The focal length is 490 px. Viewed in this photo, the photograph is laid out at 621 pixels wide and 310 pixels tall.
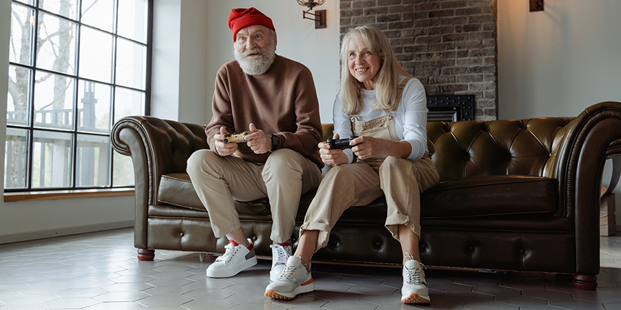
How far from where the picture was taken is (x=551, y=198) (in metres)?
1.87

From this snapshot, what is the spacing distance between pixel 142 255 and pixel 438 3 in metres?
3.51

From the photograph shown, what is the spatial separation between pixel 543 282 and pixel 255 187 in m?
1.26

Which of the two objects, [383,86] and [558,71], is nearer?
[383,86]

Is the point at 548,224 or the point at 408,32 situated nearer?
the point at 548,224

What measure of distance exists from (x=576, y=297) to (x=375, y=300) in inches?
28.6

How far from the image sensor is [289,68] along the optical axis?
225 centimetres

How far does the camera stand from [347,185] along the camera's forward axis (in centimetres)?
183

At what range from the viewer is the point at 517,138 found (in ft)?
8.10

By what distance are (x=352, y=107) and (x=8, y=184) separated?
269cm

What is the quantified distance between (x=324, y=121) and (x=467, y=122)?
2545mm

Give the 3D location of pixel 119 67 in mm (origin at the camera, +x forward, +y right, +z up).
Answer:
(4633, -1818, 832)

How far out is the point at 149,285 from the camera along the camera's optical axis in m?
1.88

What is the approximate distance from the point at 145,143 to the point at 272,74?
28.3 inches

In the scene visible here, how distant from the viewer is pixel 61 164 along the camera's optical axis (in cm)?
387

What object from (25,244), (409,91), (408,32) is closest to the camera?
(409,91)

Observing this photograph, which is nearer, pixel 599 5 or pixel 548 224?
pixel 548 224

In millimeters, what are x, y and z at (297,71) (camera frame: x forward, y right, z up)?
(2215, -58, 379)

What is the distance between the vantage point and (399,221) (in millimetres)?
1710

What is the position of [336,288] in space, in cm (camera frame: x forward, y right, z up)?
(185, 10, -51)

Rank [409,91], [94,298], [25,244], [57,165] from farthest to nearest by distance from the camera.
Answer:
1. [57,165]
2. [25,244]
3. [409,91]
4. [94,298]

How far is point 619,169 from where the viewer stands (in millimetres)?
3824

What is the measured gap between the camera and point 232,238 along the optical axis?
207cm
